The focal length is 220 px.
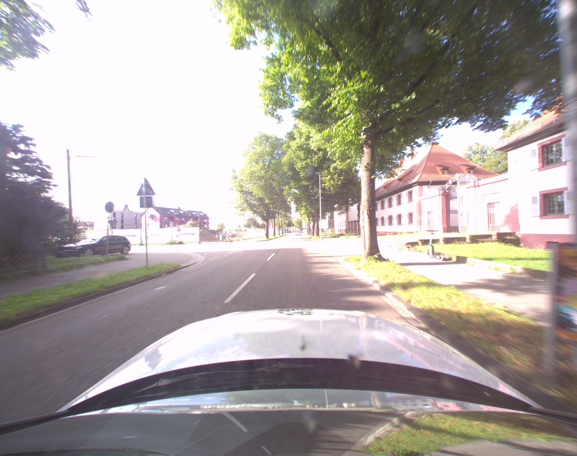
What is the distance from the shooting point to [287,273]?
7.36 m

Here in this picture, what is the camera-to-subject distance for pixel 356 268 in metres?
7.35

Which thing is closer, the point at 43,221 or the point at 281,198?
the point at 43,221

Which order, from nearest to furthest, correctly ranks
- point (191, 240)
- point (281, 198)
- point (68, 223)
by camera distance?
point (68, 223) < point (191, 240) < point (281, 198)

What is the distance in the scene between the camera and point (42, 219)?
29.0ft

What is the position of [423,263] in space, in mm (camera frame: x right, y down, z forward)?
(4913, 1356, 8077)

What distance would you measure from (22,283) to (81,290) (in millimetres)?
3265

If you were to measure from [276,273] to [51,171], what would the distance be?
13.1m

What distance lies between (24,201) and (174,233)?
20073 millimetres

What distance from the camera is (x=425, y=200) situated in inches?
1031

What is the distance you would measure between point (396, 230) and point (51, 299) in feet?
118

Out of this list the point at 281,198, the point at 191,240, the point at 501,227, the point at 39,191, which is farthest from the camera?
the point at 281,198

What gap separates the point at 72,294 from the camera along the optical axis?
503 centimetres

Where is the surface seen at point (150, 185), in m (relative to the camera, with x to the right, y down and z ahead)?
(-5.43, -1.55, 8.24)

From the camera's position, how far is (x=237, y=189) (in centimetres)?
3380

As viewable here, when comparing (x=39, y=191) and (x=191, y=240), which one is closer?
(x=39, y=191)

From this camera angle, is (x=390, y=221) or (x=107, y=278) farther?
(x=390, y=221)

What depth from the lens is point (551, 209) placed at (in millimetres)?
13334

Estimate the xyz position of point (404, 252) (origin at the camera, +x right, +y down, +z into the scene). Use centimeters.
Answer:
(602, 136, 1164)

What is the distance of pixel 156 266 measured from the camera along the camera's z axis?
343 inches

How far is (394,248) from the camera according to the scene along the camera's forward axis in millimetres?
13597

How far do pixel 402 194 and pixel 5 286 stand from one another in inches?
1395

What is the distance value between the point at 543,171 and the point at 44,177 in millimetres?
28019
